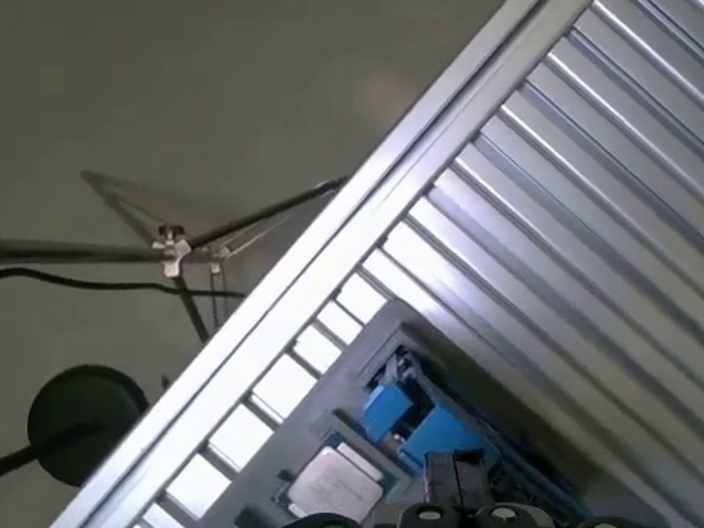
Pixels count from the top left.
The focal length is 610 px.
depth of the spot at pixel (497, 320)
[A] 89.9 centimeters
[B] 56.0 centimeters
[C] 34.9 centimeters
C

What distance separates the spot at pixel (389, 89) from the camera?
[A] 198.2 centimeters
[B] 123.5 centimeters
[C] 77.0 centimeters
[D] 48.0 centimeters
B

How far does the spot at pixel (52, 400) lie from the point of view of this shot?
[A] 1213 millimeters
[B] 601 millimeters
A

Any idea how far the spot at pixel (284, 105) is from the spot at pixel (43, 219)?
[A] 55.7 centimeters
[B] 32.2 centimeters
A

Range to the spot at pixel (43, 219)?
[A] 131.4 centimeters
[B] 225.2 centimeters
A

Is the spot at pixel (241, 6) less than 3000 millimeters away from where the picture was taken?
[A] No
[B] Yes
B

